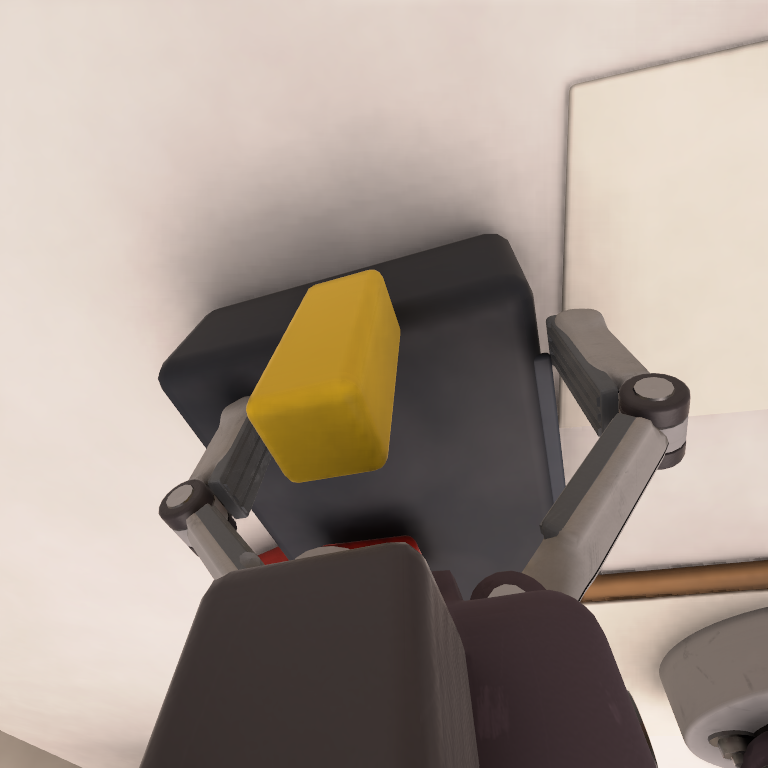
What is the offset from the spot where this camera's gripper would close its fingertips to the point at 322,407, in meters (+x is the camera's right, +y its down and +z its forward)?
(-0.015, 0.004, -0.063)

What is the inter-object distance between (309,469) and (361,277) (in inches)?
1.85

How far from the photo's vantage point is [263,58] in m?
0.126

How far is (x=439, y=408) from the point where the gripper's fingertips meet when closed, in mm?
15

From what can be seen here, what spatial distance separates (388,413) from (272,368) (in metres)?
0.023

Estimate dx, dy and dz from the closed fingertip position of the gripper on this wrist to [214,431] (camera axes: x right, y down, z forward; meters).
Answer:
(-0.062, 0.017, 0.017)

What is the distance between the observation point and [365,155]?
138mm

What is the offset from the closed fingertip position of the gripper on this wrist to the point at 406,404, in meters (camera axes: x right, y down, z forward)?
(0.002, 0.007, 0.003)

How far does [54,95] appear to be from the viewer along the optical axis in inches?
5.34

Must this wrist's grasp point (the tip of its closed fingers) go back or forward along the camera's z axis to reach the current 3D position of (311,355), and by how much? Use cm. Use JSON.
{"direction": "back", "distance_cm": 5.4}

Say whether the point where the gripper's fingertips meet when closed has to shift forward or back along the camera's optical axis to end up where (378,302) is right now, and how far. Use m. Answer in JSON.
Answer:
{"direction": "back", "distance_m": 0.037}

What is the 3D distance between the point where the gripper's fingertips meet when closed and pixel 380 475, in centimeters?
4.1

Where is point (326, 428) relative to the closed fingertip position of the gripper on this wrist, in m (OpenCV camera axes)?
(-0.014, 0.008, -0.060)

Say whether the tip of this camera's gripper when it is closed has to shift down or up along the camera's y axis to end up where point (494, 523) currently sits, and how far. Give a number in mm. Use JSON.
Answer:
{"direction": "down", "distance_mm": 53}

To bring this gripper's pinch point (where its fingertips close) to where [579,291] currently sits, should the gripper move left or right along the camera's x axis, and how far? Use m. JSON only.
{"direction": "right", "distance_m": 0.065}

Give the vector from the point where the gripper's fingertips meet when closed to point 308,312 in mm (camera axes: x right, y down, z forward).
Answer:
(-21, -14, -37)

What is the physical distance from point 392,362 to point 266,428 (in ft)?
0.111

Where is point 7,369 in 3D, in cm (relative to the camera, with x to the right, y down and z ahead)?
(-17.7, -0.7, 20.4)

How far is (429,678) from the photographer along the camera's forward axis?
3.1cm

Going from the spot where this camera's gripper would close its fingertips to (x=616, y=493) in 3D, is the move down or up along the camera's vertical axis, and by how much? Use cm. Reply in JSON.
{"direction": "down", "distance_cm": 1.9}
